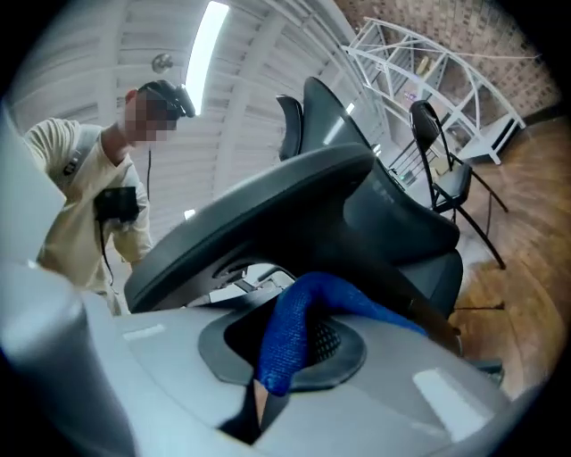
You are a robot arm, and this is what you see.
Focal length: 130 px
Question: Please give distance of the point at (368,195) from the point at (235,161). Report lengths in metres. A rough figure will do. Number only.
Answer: 3.0

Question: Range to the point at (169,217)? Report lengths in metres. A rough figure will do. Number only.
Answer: 2.5

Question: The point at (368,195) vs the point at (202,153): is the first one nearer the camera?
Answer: Yep.

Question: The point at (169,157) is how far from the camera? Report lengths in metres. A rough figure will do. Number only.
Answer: 1.6

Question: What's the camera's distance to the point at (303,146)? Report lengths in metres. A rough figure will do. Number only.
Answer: 0.5

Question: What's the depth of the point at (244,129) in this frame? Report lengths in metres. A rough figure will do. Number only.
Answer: 2.2

